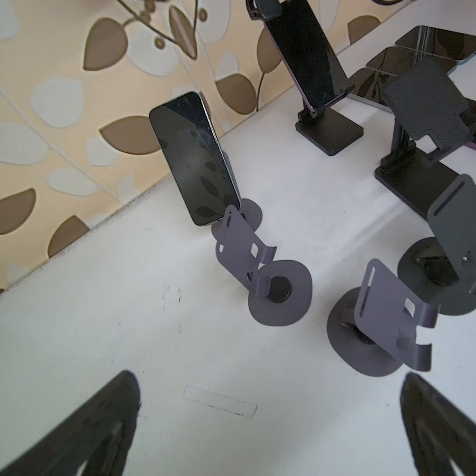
From the viewpoint of this photo, the grey stand @ x=384, y=321 is 0.213 m away.
